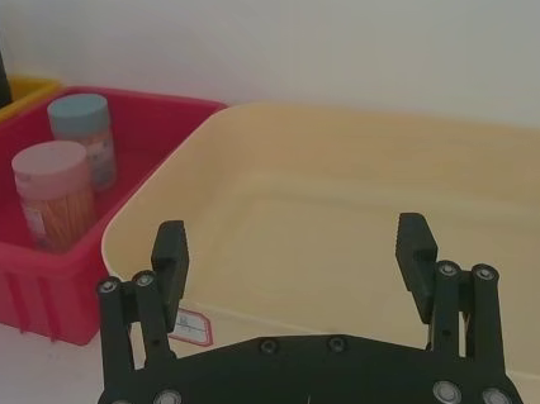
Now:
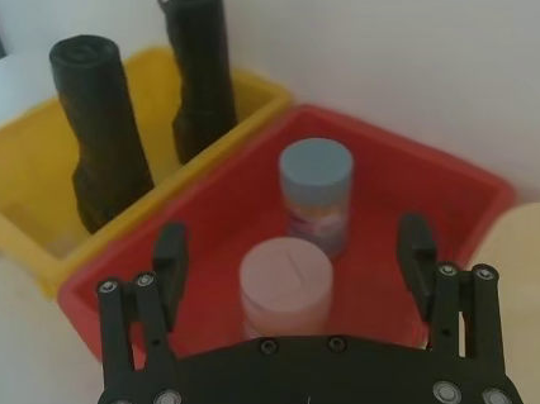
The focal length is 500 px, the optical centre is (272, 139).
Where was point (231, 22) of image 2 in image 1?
[0, 33]
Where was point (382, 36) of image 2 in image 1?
[120, 18]
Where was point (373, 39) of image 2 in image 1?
[115, 23]
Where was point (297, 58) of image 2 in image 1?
[61, 52]
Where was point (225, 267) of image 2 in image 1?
[11, 211]
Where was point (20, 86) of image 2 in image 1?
out of view
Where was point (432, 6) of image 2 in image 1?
out of view
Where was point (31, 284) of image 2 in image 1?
out of view
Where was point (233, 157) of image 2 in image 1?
[9, 120]
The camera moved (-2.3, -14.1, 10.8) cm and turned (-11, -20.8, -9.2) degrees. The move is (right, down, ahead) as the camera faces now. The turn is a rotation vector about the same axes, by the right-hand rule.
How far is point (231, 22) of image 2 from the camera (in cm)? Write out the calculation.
Same point in image 1: (0, 33)
Lens distortion: small
Without the rotation = (0, 33) rotated by (11, 20.8, 9.2) degrees = (220, -82)
Disparity in y = -82 - 22 = -104 px
Pixels from centre = -82 - 139 = -221 px
Depth = (focal length × move down - pixels from centre × move ahead) / disparity = (500 × (-14.1) - (-221) × 10.8) / (-104) = (-7050 - (-2386.8)) / (-104) = -4663.2 / (-104) = 44.8 cm
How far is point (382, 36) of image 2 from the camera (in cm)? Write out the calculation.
Same point in image 1: (120, 18)
Lens distortion: small
Without the rotation = (120, 18) rotated by (11, 20.8, 9.2) degrees = (332, -93)
Disparity in y = -93 - 36 = -129 px
Pixels from centre = -93 - 139 = -232 px
Depth = (focal length × move down - pixels from centre × move ahead) / disparity = (500 × (-14.1) - (-232) × 10.8) / (-129) = (-7050 - (-2505.6)) / (-129) = -4544.4 / (-129) = 35.2 cm
